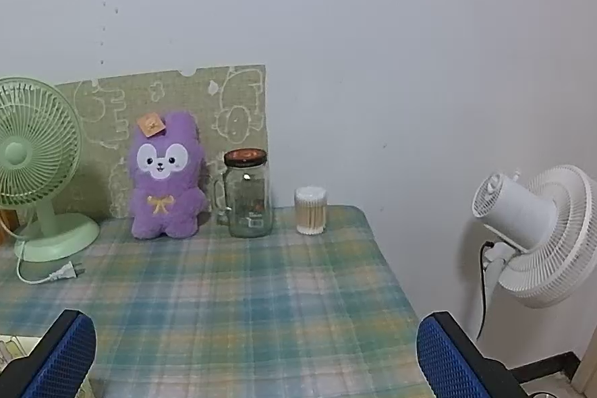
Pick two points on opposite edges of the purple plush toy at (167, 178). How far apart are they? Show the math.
Physical span ~ 21.6 cm
Edges: (165, 115), (169, 235)
Apparent span = sqrt((169 - 165)**2 + (235 - 115)**2) = 120 px
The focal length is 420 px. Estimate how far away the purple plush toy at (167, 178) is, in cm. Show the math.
Distance = focal length * physical span / apparent span = 420 * 21.6 / 120 = 75.6 cm
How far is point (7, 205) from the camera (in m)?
0.592
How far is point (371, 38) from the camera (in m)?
0.705
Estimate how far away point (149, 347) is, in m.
0.464
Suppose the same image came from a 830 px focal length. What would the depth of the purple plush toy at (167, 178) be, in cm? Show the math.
Distance = focal length * physical span / apparent span = 830 * 21.6 / 120 = 149.4 cm
